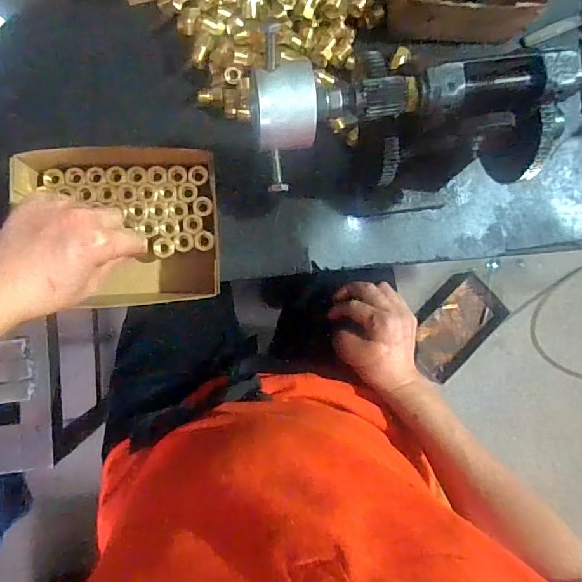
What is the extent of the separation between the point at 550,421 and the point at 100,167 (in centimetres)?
113.8

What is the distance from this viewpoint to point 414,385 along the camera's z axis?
0.50 m

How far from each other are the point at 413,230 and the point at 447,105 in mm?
183

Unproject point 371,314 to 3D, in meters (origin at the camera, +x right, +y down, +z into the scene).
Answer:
(0.080, 0.021, 0.488)

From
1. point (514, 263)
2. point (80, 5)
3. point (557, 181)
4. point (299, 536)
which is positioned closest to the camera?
point (299, 536)

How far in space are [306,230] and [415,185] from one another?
0.11 meters

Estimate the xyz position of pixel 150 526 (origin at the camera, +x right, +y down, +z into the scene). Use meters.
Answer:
(-0.092, 0.150, 0.303)

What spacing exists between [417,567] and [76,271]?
0.840 feet

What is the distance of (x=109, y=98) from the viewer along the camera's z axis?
399mm

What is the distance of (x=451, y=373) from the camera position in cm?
107.0

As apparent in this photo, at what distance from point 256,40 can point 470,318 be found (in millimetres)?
865

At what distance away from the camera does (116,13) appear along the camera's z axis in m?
0.39

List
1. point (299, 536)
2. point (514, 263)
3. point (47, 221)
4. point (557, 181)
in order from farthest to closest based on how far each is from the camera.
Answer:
point (514, 263) → point (557, 181) → point (47, 221) → point (299, 536)

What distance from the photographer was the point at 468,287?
106.8cm

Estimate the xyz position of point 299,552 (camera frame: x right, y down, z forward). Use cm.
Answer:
(0.3, 13.2, 25.1)

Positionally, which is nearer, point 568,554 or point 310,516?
point 310,516

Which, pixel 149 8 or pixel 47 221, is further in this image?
pixel 149 8

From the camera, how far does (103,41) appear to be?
39.3 cm

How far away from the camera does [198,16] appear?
369 mm

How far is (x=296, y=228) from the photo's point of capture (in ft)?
1.36

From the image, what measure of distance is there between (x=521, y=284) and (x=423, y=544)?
3.063ft

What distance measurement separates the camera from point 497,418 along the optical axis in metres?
1.10

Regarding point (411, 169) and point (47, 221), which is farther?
point (411, 169)
